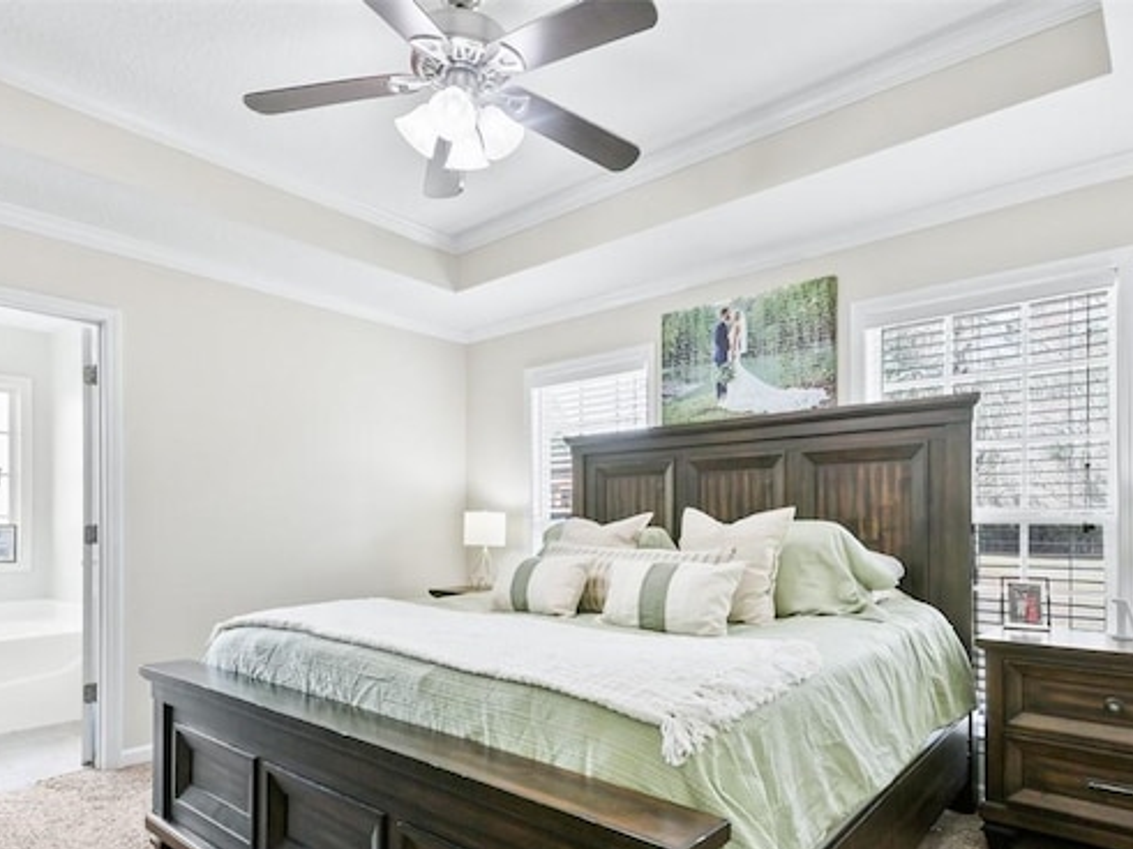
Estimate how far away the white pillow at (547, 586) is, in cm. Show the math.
Endpoints: (493, 587), (585, 587)
True size ≈ 35.9 cm
Size in pixels = 585 − 493 = 92 px
Focal length ≈ 730 px
Distance = focal length × true size / size in pixels = 730 × 35.9 / 92 = 284.9 cm
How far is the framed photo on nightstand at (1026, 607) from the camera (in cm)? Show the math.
Endpoints: (1026, 578), (1026, 629)
True size ≈ 20.3 cm
Size in pixels = 629 − 578 = 51 px
Distance = focal length × true size / size in pixels = 730 × 20.3 / 51 = 290.6 cm
